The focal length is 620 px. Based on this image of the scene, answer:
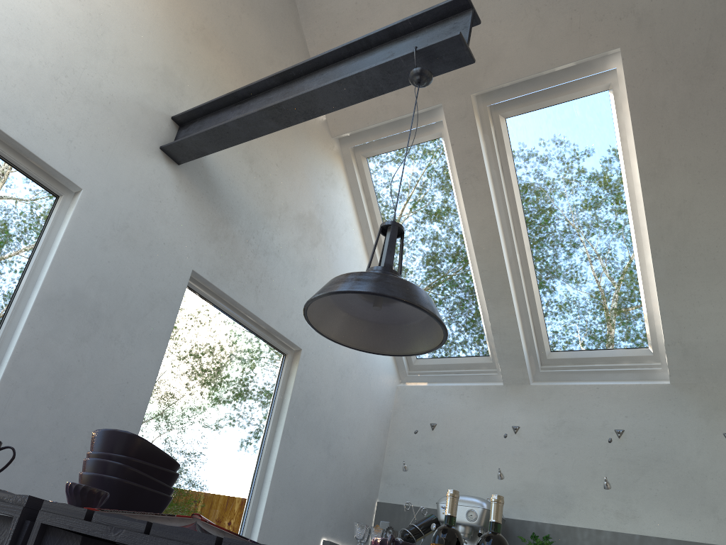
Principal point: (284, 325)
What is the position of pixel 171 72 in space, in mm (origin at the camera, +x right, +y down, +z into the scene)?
(-573, -1298, 3180)

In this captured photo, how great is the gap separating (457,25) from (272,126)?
0.87 meters

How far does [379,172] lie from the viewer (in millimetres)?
4374

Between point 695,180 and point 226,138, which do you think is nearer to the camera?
point 226,138

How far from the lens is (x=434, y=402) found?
4.48m

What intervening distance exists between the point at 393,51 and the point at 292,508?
2.52m

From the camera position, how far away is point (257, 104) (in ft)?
9.23

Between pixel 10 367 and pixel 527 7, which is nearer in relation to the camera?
pixel 10 367

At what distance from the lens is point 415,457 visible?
4.38m

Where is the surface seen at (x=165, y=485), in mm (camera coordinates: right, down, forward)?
(-289, 376, 1461)

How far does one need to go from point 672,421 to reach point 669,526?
58 cm

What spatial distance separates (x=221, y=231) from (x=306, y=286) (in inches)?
30.9

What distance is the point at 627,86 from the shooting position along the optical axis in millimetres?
3209

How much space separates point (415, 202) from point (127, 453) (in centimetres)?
336

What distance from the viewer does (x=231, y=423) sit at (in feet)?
11.2

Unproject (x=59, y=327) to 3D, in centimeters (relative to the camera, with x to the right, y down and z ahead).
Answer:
(-94, 1, 258)

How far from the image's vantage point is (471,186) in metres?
3.86

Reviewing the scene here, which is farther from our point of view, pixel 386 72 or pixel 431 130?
pixel 431 130

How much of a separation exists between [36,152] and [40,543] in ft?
6.97

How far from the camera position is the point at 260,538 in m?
3.43

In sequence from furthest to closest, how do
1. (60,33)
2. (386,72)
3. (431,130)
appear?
(431,130)
(60,33)
(386,72)

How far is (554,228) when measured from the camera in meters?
3.83

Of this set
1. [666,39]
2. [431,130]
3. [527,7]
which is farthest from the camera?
[431,130]
